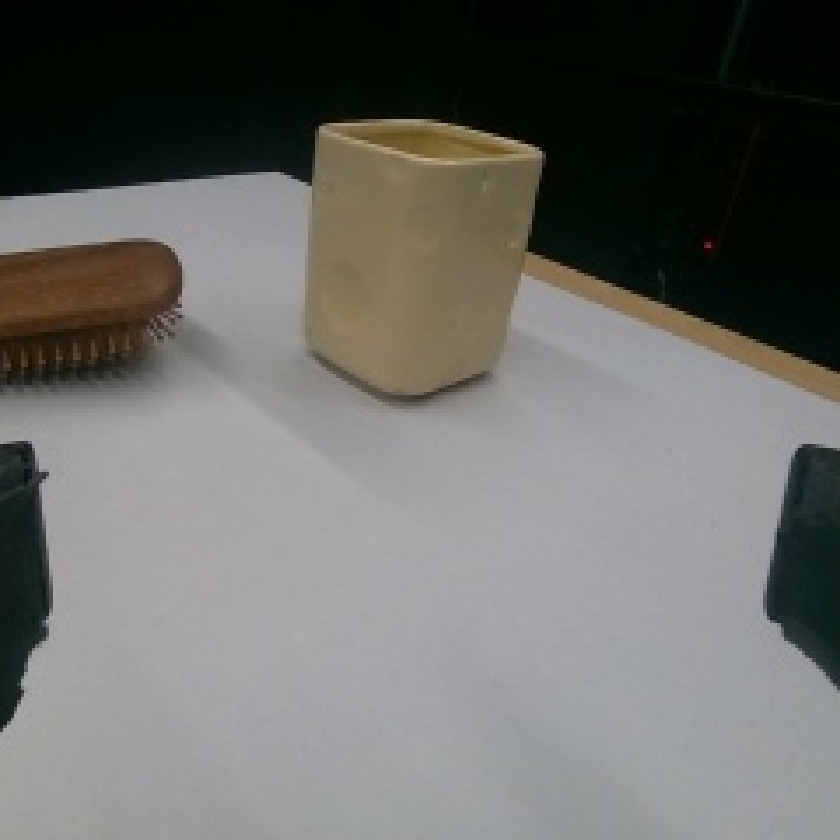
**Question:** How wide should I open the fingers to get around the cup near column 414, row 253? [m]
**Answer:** About 0.097 m across.

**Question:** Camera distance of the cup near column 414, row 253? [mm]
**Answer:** Close to 311 mm.

